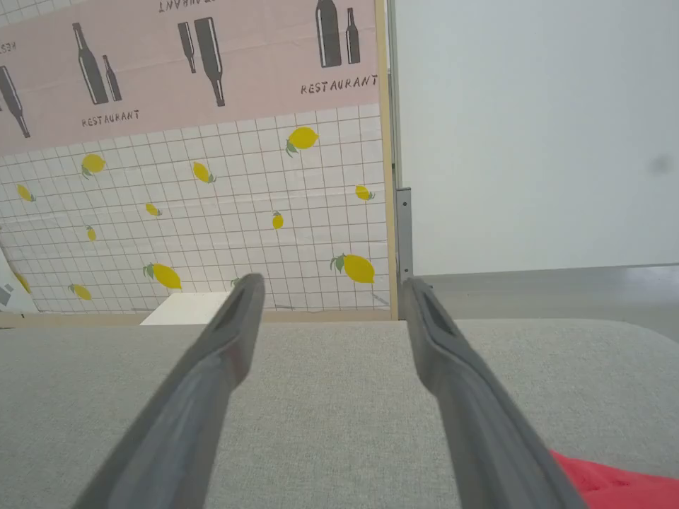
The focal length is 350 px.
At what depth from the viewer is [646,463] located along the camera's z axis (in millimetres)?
261

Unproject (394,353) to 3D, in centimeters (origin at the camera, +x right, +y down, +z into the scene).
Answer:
(6.3, 11.4, 40.7)

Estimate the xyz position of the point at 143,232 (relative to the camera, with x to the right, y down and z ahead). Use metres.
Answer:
(-0.585, -0.067, 1.008)

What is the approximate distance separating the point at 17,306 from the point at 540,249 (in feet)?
6.01

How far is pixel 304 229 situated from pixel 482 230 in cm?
54.6

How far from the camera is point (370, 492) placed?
0.26 m

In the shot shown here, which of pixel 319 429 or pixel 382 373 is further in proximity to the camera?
pixel 382 373

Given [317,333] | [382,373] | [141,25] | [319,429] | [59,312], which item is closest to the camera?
[319,429]

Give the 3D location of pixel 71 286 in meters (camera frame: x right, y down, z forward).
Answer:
(-0.920, 0.111, 1.136)

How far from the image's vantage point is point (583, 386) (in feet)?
1.11

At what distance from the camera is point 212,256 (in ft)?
3.34

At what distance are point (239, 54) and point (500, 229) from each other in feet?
2.83

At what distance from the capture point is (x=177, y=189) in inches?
36.91

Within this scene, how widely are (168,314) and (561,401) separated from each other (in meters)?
0.96

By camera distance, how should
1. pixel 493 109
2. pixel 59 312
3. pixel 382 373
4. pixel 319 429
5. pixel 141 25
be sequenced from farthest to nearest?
pixel 59 312 → pixel 493 109 → pixel 141 25 → pixel 382 373 → pixel 319 429

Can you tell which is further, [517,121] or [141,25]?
[517,121]

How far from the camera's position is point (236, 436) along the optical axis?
1.018 ft

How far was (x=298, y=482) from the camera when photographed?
26.8 cm

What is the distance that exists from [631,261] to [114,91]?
1.53 m

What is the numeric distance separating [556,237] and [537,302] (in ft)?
0.67

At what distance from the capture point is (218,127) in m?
0.86

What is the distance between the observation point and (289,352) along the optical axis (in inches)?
16.72
